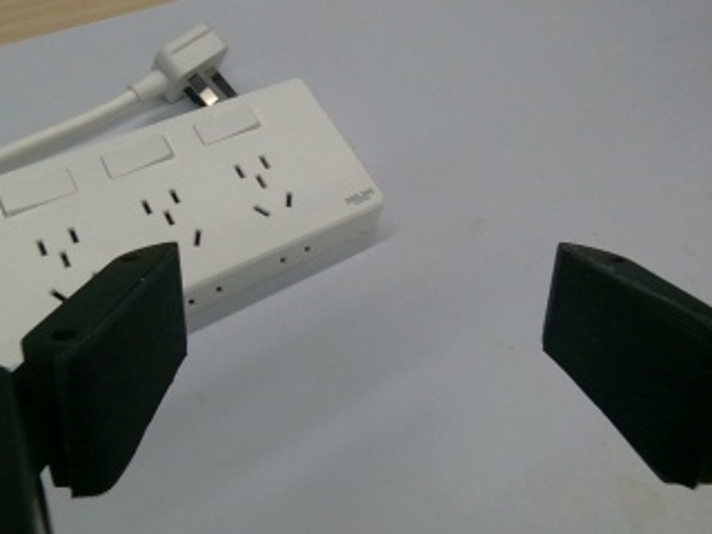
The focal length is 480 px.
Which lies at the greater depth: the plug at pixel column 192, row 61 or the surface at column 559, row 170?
The surface at column 559, row 170.

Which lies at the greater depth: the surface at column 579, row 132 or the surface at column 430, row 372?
The surface at column 579, row 132.

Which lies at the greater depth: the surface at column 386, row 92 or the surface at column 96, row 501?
The surface at column 386, row 92.

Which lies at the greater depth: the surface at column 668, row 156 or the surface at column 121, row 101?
The surface at column 668, row 156.

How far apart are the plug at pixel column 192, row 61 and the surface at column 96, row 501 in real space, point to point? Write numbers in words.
Eight inches.

